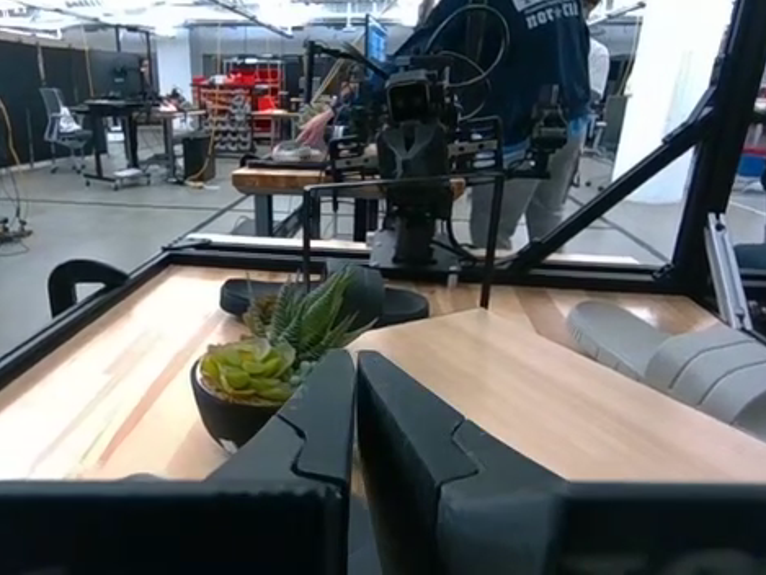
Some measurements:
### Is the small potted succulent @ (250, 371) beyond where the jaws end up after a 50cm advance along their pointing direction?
No

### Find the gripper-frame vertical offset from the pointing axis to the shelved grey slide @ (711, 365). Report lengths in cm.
14.2cm down

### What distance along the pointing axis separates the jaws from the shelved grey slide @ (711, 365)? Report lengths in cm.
~26.7cm

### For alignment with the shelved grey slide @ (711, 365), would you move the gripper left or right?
Right

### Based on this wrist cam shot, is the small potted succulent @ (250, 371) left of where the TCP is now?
Yes

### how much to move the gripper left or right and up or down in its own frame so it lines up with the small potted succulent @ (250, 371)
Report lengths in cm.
5.3cm to the left, 11.9cm down

